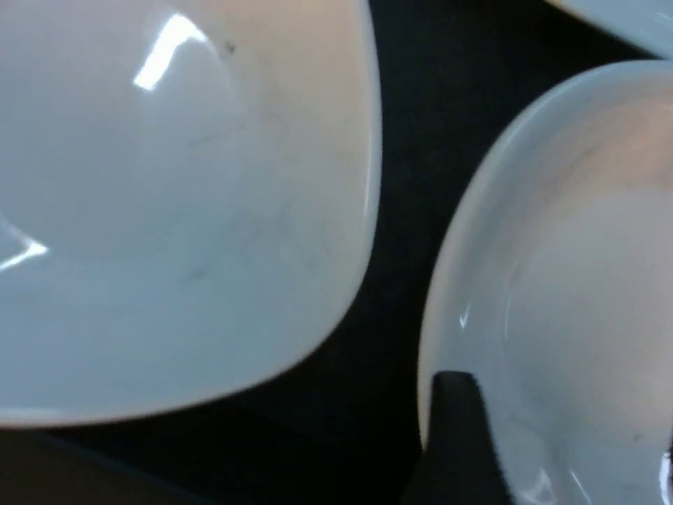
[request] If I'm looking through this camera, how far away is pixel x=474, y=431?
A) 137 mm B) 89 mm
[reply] B
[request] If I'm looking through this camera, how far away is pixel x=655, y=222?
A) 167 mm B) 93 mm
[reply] A
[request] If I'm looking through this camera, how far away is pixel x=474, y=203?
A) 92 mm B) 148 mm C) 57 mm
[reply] B
